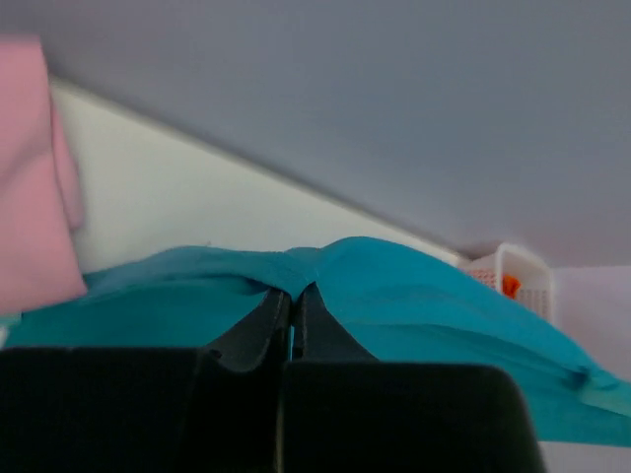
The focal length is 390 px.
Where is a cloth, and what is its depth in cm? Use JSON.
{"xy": [40, 194], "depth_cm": 31.3}
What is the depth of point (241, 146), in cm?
45.1
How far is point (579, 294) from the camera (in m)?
0.788
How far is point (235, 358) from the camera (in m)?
0.073
